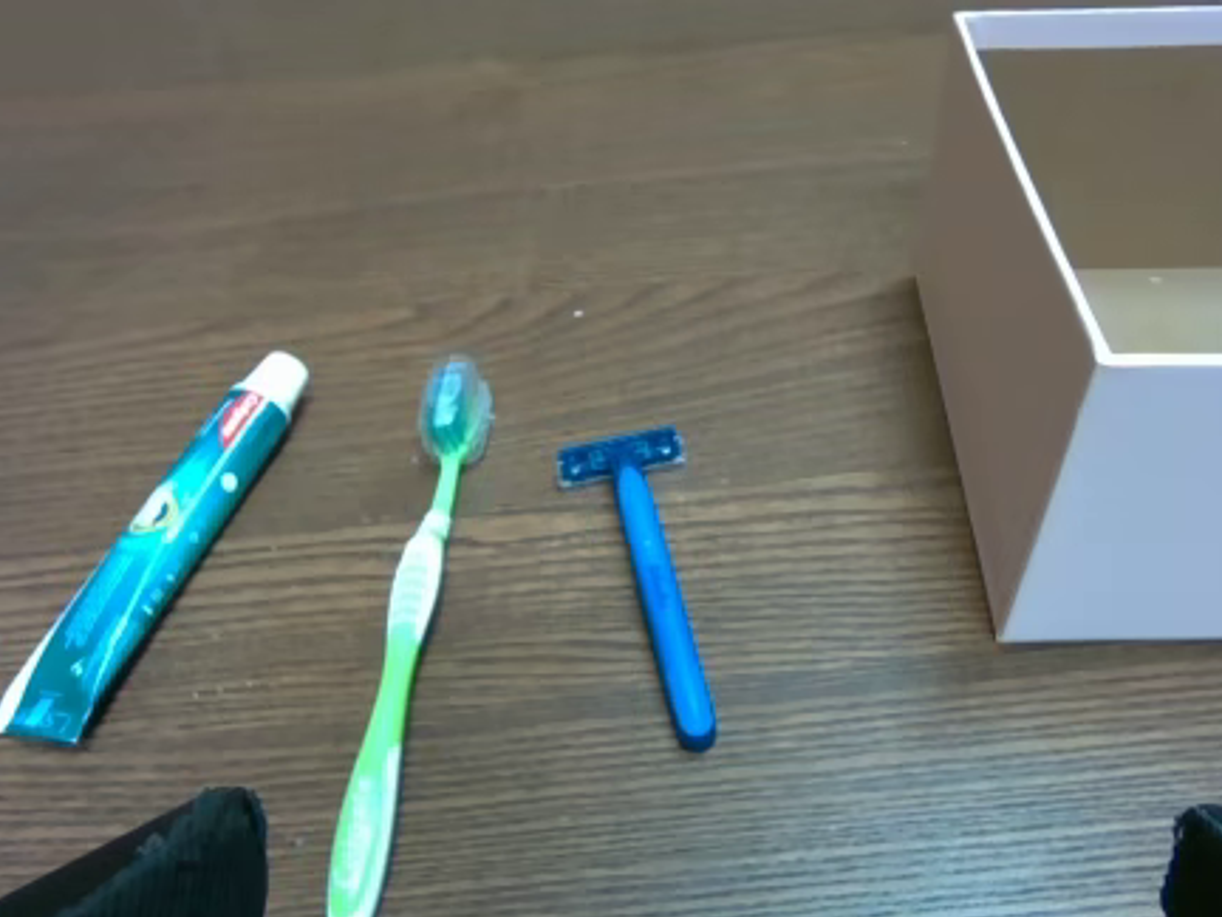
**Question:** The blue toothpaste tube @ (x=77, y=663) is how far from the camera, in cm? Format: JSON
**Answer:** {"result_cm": 25.0}

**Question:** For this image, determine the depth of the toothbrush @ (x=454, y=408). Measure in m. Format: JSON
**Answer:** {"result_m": 0.305}

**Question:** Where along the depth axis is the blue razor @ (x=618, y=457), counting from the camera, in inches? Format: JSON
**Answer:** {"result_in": 12.0}

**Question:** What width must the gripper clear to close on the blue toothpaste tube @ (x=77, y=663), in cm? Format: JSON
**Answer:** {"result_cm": 2.3}

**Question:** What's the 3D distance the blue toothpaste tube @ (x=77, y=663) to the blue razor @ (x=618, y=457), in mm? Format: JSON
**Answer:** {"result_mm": 164}

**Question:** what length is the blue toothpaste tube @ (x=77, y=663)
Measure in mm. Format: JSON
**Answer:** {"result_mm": 146}

